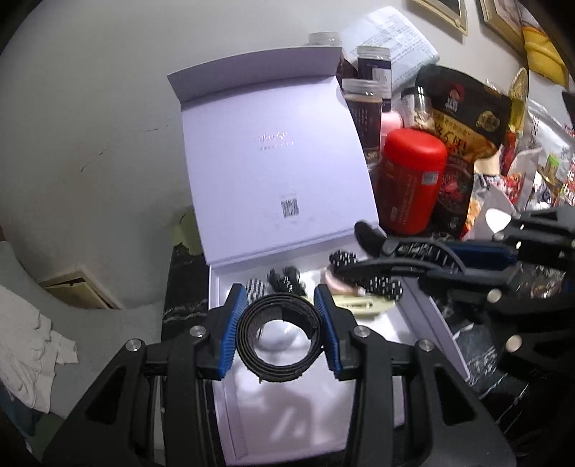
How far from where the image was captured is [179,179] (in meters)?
0.421

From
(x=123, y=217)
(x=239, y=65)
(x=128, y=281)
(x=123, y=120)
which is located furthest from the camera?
(x=128, y=281)

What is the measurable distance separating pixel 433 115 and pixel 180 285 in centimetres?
51.3

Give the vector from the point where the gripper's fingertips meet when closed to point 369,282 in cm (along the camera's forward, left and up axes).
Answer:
(8.8, -9.5, -2.1)

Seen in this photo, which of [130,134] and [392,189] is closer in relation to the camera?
[392,189]

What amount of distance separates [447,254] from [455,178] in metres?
0.266

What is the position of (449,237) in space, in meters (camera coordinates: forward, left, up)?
(0.303, -0.294, -0.013)

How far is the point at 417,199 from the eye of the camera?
0.893ft

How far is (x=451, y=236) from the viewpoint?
11.96 inches

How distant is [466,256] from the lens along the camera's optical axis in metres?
0.096

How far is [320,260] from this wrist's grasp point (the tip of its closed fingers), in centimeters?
16.5

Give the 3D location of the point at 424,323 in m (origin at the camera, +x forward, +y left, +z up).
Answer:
(0.187, -0.157, -0.100)

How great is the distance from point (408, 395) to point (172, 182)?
487 millimetres

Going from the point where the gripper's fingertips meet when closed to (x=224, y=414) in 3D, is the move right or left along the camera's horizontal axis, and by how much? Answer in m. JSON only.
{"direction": "left", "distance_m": 0.048}

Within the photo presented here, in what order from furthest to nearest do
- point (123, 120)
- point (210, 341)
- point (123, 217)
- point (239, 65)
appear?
point (123, 217)
point (123, 120)
point (239, 65)
point (210, 341)

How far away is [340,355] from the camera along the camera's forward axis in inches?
2.68

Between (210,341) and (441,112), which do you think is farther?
(441,112)

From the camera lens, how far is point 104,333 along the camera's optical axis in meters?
0.497

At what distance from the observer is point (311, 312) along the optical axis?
0.321ft

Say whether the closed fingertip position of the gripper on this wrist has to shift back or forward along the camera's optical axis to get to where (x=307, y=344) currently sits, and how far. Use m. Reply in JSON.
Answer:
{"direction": "forward", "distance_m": 0.091}

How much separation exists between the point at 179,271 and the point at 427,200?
401 millimetres

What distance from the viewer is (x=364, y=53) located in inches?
9.69

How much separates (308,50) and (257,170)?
172 millimetres

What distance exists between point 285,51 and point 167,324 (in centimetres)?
38.7

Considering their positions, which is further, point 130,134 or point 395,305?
point 130,134

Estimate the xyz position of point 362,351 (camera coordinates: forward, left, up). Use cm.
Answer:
(6.7, -3.0, -4.4)

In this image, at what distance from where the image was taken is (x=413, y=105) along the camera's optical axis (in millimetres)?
271
